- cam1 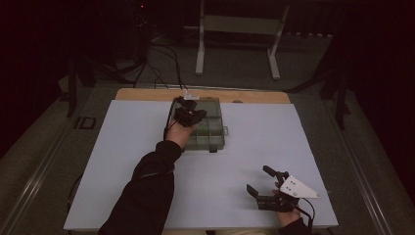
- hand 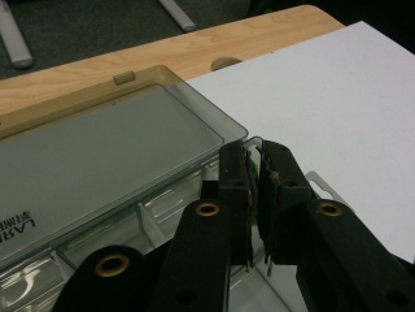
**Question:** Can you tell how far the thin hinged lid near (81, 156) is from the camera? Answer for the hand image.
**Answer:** 221 mm

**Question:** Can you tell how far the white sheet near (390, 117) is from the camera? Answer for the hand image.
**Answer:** 301 mm

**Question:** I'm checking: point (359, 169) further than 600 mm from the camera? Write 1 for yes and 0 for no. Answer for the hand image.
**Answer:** 0

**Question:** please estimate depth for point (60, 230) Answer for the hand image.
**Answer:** 176 mm

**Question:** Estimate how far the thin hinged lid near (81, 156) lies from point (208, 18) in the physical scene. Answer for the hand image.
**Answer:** 1550 mm

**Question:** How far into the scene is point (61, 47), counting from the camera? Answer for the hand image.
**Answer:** 1268 mm

